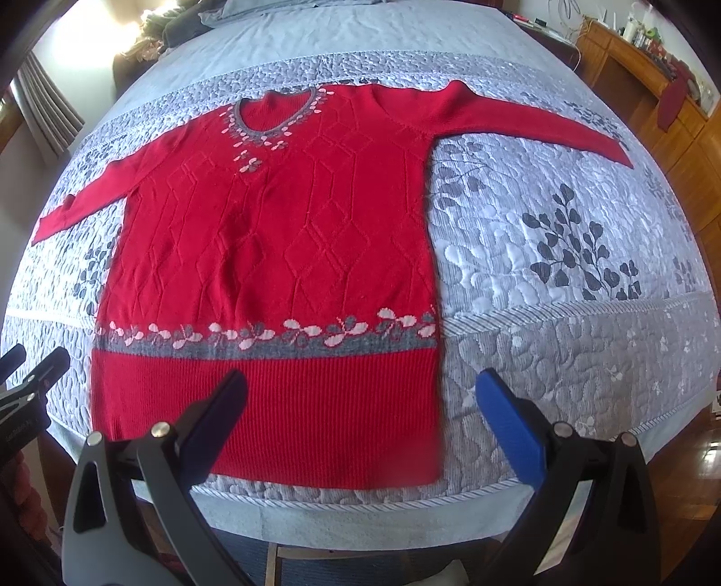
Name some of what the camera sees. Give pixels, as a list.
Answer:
- wooden dresser (653,90)

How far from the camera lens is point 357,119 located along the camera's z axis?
0.340 metres

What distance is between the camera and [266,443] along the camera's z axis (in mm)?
188

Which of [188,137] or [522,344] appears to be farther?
[188,137]

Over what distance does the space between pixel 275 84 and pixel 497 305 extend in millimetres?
563

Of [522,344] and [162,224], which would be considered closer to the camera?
[522,344]

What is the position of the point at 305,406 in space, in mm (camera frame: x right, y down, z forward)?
(-43, 84, 197)

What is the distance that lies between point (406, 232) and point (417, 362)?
0.119m

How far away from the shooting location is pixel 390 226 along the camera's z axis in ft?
0.836

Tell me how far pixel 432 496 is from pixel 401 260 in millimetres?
199

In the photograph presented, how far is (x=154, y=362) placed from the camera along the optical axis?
20.9 cm

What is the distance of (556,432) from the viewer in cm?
6.3

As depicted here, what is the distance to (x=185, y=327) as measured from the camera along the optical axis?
0.728 ft

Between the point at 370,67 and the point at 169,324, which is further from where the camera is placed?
the point at 370,67

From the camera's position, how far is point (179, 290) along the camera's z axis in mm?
238

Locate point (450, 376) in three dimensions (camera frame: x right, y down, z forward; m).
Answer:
(0.069, 0.061, 0.200)

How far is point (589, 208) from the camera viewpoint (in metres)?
0.251

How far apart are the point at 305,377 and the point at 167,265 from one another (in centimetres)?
20.4
